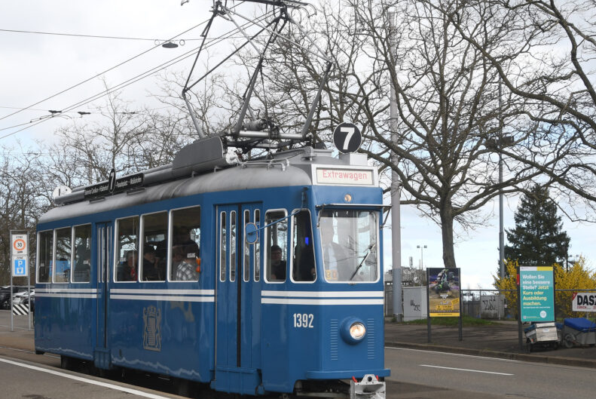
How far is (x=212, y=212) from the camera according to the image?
10.9 metres

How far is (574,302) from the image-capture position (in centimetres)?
2388

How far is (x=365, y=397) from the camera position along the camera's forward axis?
31.8 ft

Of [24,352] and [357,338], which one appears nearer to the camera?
[357,338]

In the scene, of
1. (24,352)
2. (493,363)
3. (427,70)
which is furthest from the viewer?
(427,70)

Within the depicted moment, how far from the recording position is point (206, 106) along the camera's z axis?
40.2 metres

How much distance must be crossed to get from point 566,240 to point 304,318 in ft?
240

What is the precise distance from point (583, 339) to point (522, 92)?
7.67 m

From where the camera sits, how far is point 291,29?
28.8 m

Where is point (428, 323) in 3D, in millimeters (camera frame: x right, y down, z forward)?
(3610, 3423, 24123)

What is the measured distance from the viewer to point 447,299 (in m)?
24.3

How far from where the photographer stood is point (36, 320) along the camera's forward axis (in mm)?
17301

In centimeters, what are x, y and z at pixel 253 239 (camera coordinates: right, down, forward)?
(-52, 47, 1016)

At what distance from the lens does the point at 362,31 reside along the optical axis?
95.9 feet

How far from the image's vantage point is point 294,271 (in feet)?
32.6

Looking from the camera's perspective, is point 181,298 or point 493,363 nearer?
point 181,298

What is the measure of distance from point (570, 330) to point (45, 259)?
12344 mm

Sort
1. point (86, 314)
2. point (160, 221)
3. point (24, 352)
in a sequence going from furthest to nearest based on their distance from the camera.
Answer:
1. point (24, 352)
2. point (86, 314)
3. point (160, 221)

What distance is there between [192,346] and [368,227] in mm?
2718

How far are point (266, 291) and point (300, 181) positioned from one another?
134 cm

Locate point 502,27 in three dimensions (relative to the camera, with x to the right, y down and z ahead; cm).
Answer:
(576, -483, 2466)

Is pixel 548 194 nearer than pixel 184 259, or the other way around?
pixel 184 259

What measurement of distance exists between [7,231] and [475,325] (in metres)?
48.7
